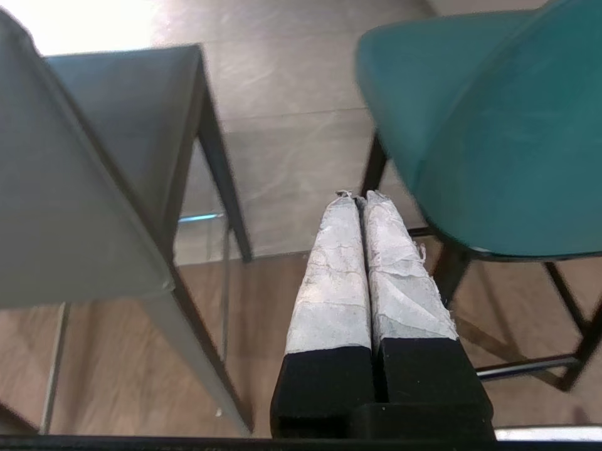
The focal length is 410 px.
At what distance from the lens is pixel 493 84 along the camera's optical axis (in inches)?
10.36

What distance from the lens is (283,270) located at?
1.061 m

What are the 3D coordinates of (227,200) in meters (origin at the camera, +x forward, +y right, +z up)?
(0.866, -0.153, 0.053)

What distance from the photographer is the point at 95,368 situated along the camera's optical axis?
923 mm

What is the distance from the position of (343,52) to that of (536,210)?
1.603 metres

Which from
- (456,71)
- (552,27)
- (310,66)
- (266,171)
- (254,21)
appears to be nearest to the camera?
(552,27)

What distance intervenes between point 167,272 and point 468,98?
0.979 feet

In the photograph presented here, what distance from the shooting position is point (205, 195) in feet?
4.074

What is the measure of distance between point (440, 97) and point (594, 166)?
8.92 inches

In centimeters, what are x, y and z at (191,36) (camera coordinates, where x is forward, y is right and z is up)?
(188.2, -49.4, 86.1)

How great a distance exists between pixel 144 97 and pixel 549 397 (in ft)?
3.092

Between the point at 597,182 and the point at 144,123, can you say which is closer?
the point at 597,182

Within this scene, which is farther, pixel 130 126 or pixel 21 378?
pixel 21 378

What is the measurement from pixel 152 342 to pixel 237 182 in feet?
1.754

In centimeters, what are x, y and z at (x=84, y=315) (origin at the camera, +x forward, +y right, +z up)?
(100.3, -52.1, -21.7)

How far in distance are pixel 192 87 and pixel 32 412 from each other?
0.773m

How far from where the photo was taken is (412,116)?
446 mm

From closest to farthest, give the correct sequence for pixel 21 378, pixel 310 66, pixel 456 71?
pixel 456 71, pixel 21 378, pixel 310 66

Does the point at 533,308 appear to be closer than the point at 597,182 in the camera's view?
No

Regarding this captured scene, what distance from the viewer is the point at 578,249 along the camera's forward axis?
1.208 feet

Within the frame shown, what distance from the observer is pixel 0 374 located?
0.922 metres

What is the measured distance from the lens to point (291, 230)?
1.143 meters

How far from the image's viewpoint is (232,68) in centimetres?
169.5
